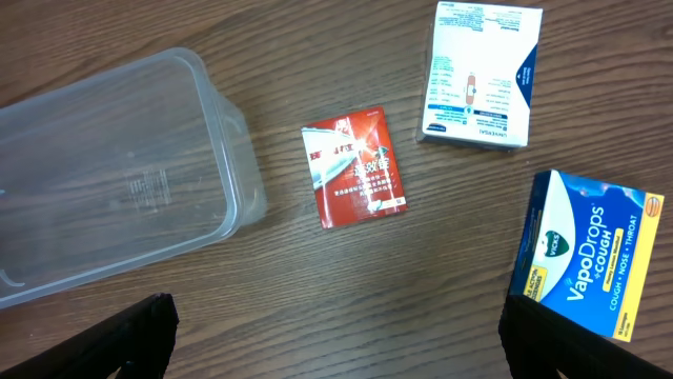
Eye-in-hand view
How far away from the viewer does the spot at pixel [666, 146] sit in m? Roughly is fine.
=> Approx. 0.27m
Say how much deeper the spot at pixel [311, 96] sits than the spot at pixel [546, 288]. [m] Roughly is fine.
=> Approx. 0.06m
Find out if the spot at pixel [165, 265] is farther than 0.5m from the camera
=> No
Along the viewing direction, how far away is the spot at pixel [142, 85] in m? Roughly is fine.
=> Approx. 0.26m
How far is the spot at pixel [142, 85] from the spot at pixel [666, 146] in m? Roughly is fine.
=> Approx. 0.42m
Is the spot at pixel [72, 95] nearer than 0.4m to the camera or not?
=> Yes
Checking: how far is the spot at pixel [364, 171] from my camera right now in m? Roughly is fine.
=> Approx. 0.27m
